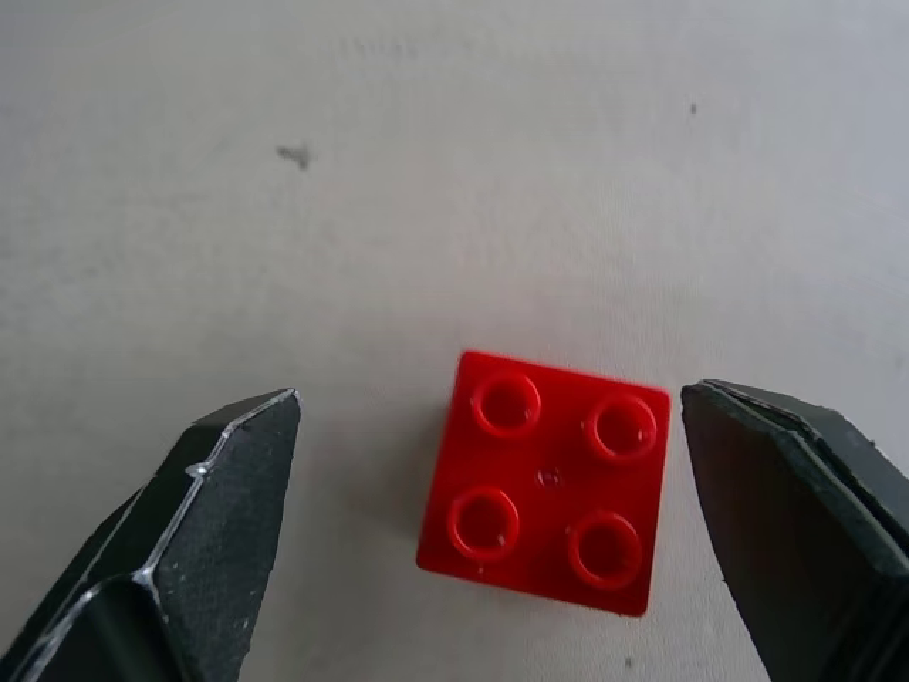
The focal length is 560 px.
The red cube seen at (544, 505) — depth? approx. 0.083 metres
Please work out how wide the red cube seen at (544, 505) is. approx. 0.033 metres
